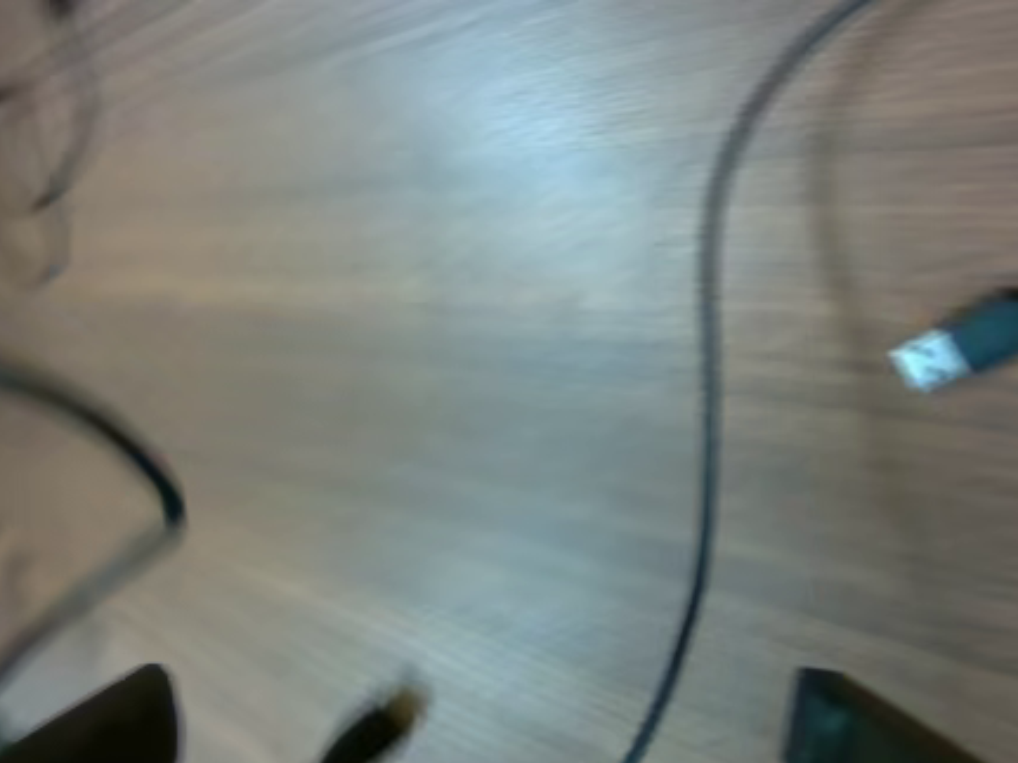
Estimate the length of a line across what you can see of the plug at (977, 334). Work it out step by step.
True size ≈ 1.6 cm
Edges: (964, 309), (994, 365)
Apparent size = sqrt((994 - 964)^2 + (365 - 309)^2) = 64 px
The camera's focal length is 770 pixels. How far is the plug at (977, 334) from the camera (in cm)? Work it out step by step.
Depth = focal length * true size / apparent size = 770 * 1.6 / 64 = 19.2 cm
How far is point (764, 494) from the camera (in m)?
0.230
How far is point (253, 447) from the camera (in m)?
0.387
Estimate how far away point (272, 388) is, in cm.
36.8
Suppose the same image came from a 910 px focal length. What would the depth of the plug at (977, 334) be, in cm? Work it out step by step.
Depth = focal length * true size / apparent size = 910 * 1.6 / 64 = 22.8 cm
